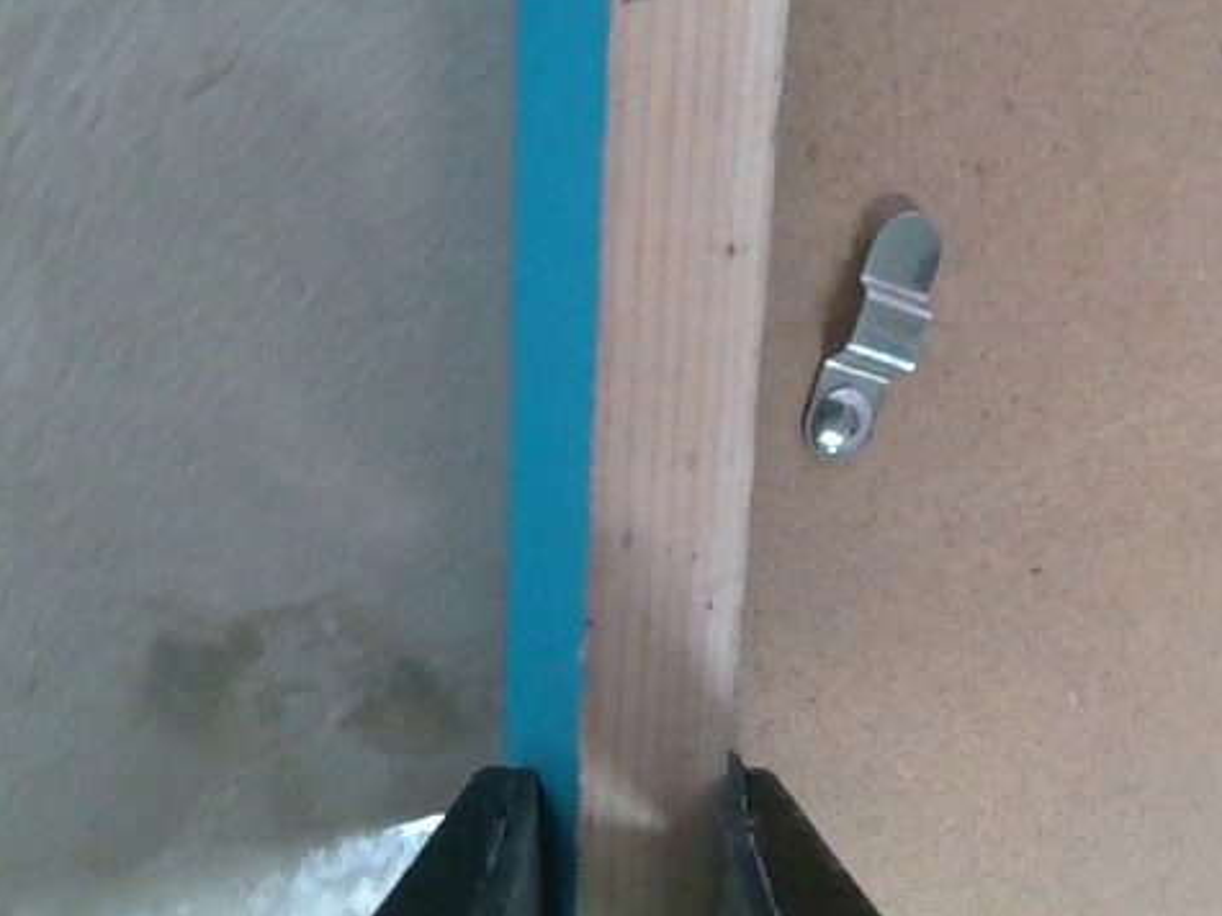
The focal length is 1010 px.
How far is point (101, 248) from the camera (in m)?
0.077
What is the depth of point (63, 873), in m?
0.087
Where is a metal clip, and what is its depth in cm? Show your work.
Position in the image: (904, 258)
Edges: (831, 459), (929, 218)
Size in pixels = √((929 − 831)² + (459 − 218)²) = 260 px
Real size ≈ 2.6 cm
Depth = focal length × real size / size in pixels = 1010 × 2.6 / 260 = 10.1 cm
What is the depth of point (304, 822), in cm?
9.5
